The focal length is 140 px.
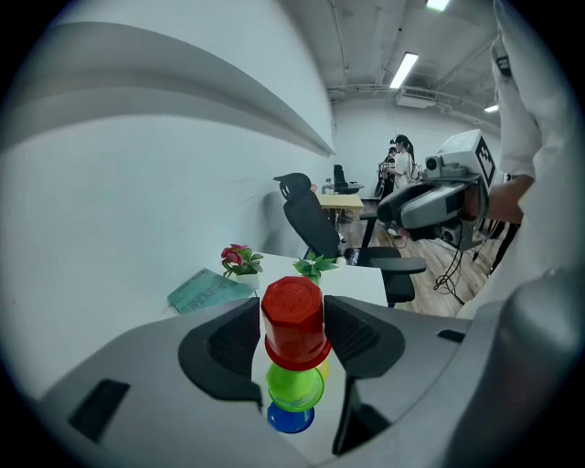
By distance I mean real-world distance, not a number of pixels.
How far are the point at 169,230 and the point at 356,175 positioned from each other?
450.4 cm

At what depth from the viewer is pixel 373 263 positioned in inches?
20.66

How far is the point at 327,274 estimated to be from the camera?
42.7cm

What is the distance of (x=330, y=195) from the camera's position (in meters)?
1.749

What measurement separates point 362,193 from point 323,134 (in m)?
2.805

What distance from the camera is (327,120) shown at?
2.329m

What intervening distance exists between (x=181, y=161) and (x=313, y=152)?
187.9cm

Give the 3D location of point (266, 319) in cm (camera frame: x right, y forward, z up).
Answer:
(-1.8, 8.8, -6.2)

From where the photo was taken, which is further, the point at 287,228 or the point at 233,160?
the point at 287,228

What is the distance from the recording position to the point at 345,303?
77 mm

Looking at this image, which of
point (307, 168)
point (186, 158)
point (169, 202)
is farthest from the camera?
point (307, 168)

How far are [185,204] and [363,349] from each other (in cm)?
52.8

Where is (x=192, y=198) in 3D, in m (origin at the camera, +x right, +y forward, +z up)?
(-0.339, 0.403, 0.113)

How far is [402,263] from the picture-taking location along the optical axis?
1.555ft

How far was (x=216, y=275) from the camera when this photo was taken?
415 millimetres

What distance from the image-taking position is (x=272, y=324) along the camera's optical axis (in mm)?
82

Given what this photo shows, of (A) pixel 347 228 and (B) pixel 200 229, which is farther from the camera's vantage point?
(A) pixel 347 228
